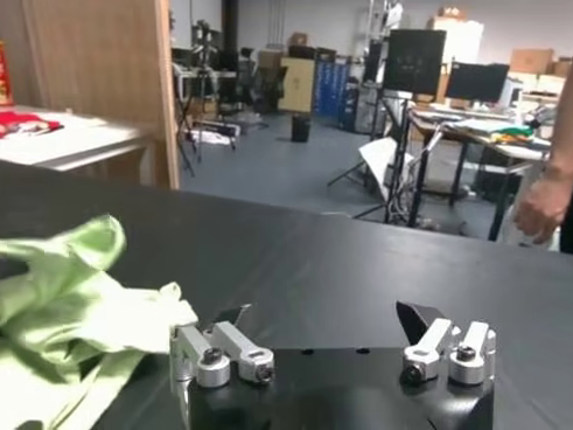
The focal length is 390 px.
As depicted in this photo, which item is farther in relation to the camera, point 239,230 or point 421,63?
point 421,63

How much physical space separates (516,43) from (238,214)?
297.16 inches

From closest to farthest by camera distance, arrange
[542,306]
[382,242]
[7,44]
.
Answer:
[542,306], [382,242], [7,44]

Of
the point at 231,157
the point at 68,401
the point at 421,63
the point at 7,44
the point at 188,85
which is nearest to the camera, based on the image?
the point at 68,401

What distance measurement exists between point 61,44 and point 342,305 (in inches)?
61.70

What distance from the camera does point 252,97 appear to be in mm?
6727

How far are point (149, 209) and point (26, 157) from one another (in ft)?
1.46

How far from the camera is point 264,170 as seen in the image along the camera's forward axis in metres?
3.87

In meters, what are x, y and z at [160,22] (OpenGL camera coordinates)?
(-0.334, 0.511, -1.047)

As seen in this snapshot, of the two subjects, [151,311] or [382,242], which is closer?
[151,311]

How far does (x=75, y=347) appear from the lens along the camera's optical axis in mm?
301

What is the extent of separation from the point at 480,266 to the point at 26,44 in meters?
1.71

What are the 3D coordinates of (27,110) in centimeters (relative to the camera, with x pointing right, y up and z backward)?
(-87.1, 35.1, -134.3)

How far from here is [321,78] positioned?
7.29 meters

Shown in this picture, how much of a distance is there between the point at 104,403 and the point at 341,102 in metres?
7.34

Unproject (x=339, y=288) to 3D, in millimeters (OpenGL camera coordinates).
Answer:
(60, -83, -435)

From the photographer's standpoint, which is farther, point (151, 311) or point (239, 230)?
point (239, 230)

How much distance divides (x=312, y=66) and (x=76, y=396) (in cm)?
754.9

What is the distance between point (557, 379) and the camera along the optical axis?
1.043ft

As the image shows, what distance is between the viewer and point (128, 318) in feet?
1.07

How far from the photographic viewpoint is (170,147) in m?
1.18

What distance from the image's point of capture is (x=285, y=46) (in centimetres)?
714.6

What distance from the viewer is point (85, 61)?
4.896 ft
